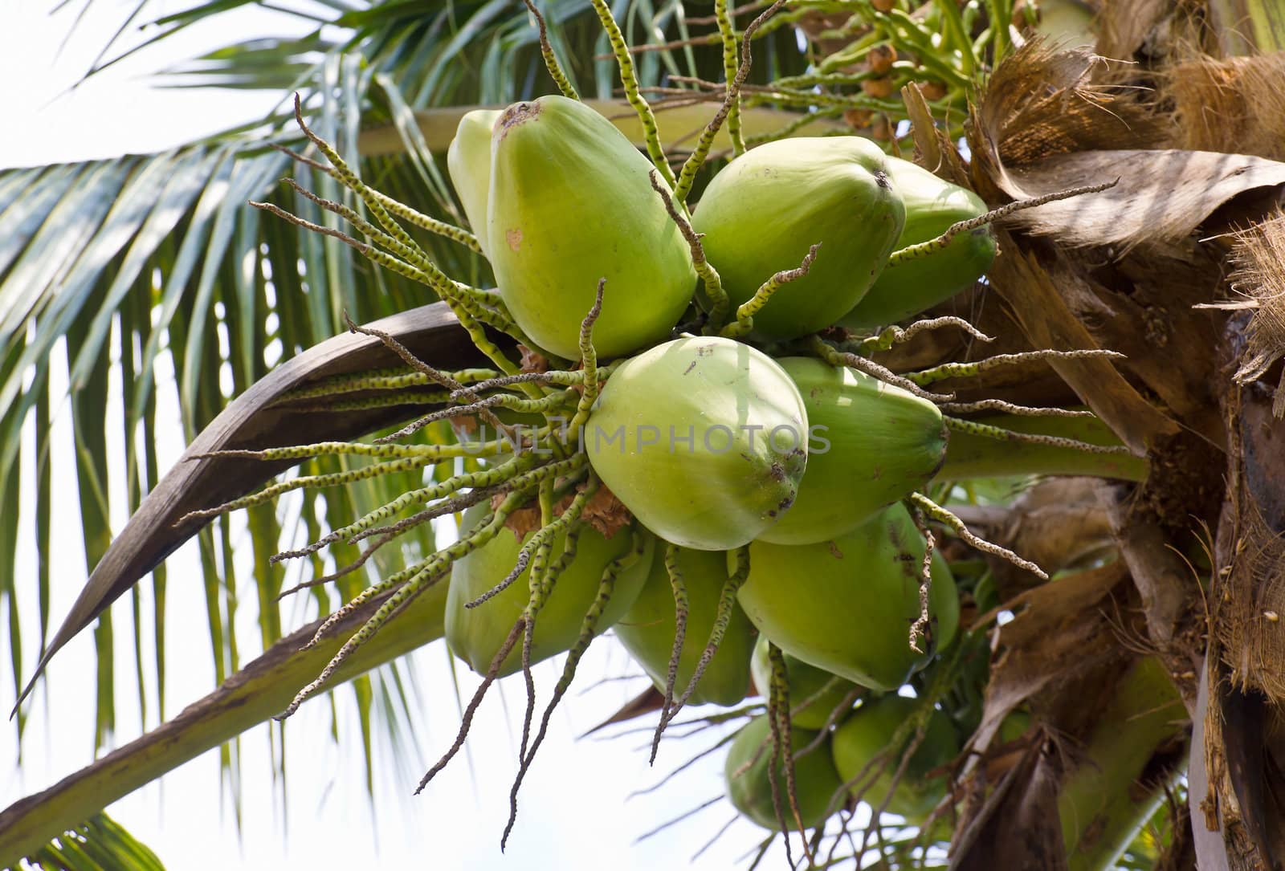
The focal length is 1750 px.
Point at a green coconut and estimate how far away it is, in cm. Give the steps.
Position in the image: (582, 230)
Endpoints: (526, 102), (634, 348)
Size in the image = √((634 - 526)² + (348 - 102)²) = 269 px
Physical size ≈ 23.6 cm
Distance from the camera = focal length × physical size / size in the image = 1750 × 23.6 / 269 = 153.5 cm
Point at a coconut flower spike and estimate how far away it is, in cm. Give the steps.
Position in the image: (575, 661)
Endpoints: (500, 847), (636, 531)
Size in the image = √((636 - 500)² + (847 - 531)²) = 344 px
Physical size ≈ 32.0 cm
Distance from the camera = focal length × physical size / size in the image = 1750 × 32.0 / 344 = 162.8 cm
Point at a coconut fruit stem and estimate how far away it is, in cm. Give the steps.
Position in the image: (987, 220)
Endpoints: (884, 266), (1118, 179)
Size in the image = √((1118 - 884)² + (266 - 179)²) = 250 px
Physical size ≈ 23.3 cm
Distance from the camera = focal length × physical size / size in the image = 1750 × 23.3 / 250 = 163.1 cm
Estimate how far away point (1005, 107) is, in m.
1.898
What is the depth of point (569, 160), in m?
1.516
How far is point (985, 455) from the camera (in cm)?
202.3
